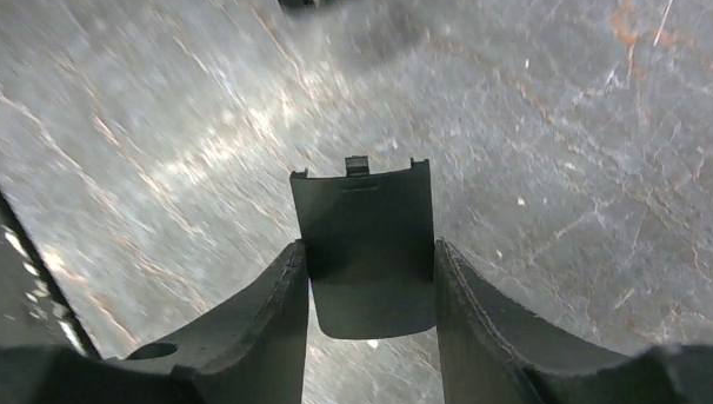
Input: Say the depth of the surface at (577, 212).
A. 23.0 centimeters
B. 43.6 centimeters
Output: A
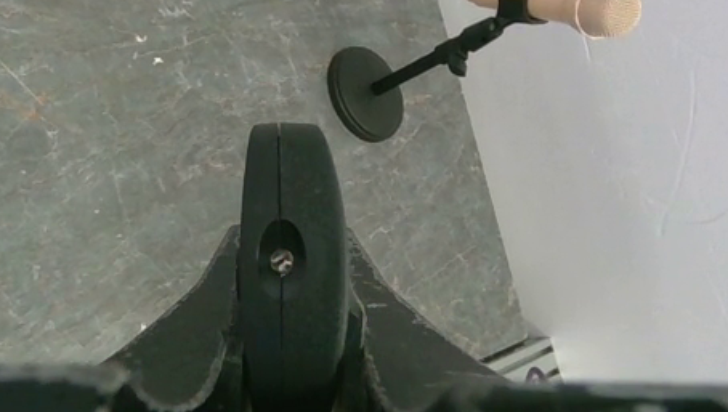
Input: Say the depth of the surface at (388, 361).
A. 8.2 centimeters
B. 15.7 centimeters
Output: A
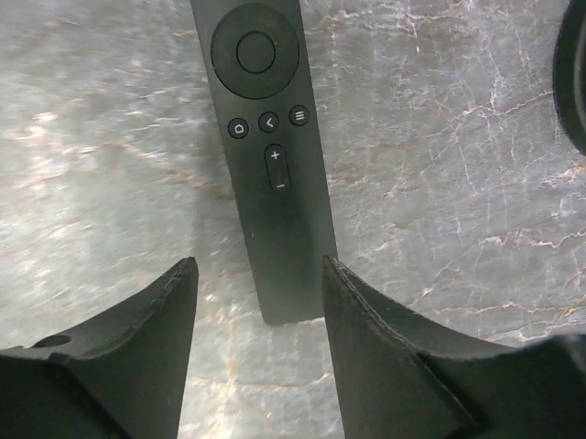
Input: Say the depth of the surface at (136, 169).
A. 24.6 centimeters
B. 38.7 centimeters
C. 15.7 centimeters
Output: C
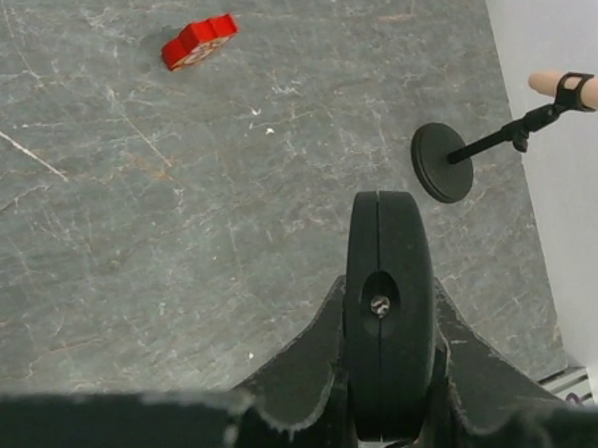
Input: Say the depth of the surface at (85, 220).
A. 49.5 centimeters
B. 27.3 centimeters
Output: A
